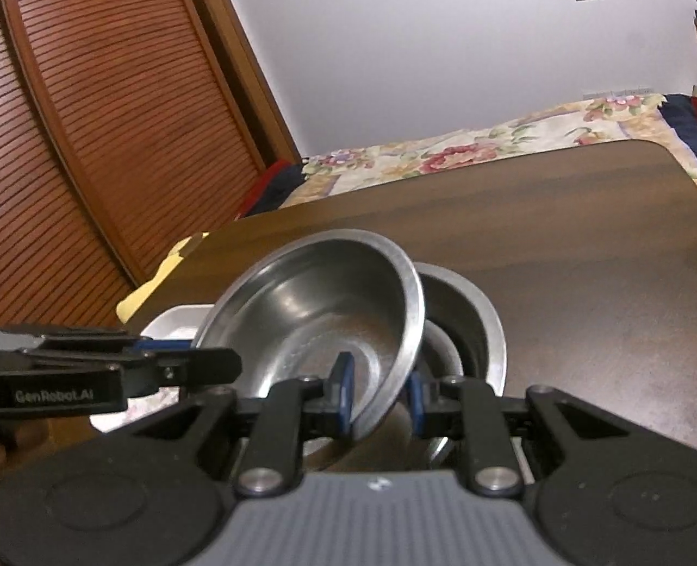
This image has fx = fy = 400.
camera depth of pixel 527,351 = 8.5 inches
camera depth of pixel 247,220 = 24.9 inches
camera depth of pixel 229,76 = 52.2 inches
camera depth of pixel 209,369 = 7.5 inches
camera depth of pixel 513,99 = 73.6 inches
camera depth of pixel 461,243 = 13.1 inches
